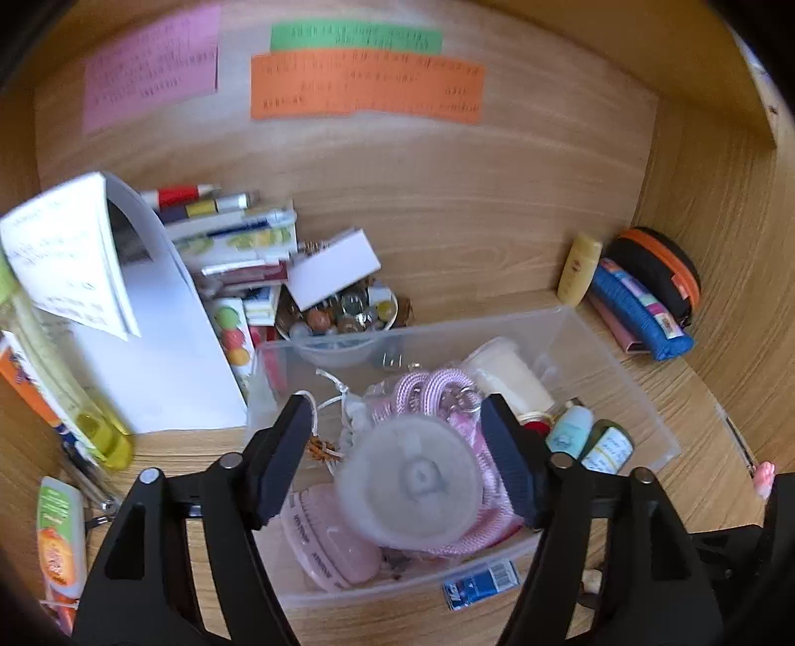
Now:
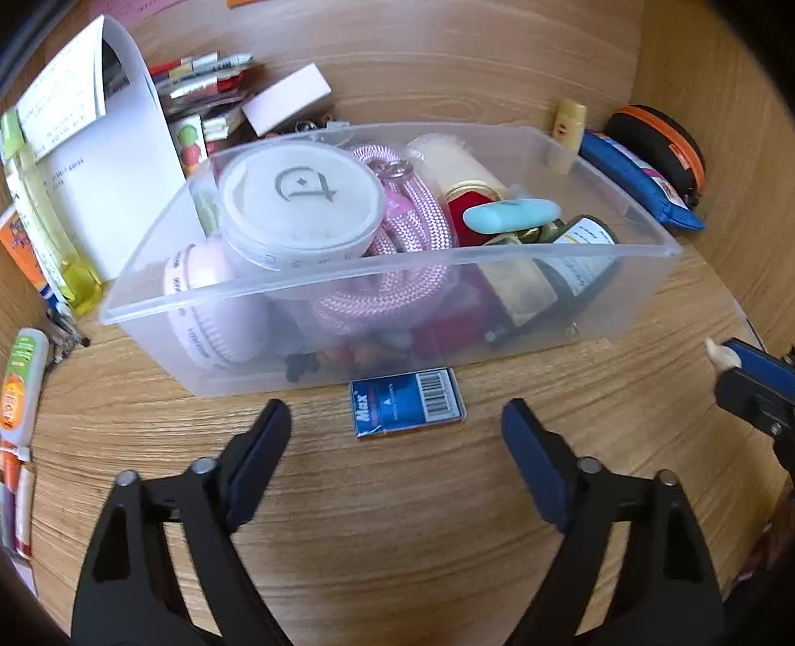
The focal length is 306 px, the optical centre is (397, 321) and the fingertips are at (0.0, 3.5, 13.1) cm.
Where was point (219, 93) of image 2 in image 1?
[264, 277]
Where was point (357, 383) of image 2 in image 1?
[448, 578]
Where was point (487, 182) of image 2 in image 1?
[542, 404]
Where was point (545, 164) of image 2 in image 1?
[575, 346]
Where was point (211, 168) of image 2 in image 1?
[263, 366]
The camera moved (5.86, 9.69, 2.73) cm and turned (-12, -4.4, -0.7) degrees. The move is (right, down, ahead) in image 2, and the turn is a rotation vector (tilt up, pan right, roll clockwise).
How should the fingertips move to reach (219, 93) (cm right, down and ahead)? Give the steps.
In image 1: (264, 277)
Lens distortion: too large to triangulate
Estimated depth ≈ 14.5 cm
Right of the camera ≈ -12.7 cm
Down from the camera ≈ -16.3 cm
From the fingertips = (right, down, depth) - fingertips = (-12.7, -16.3, 14.5) - (0.0, 3.5, 13.1) = (-12.7, -19.8, 1.4) cm
Between the fingers? no
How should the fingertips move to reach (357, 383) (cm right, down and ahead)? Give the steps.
In image 1: (448, 578)
Lens distortion: too large to triangulate
Estimated depth ≈ 13.7 cm
Right of the camera = (x - centre x) · depth / focal length = (357 - 397) · 13.7 / 306 = -1.8 cm
Down from the camera = (y - centre y) · depth / focal length = (383 - 321) · 13.7 / 306 = 2.8 cm
From the fingertips = (right, down, depth) - fingertips = (-1.8, 2.8, 13.7) - (0.0, 3.5, 13.1) = (-1.8, -0.7, 0.6) cm
Between the fingers? maybe
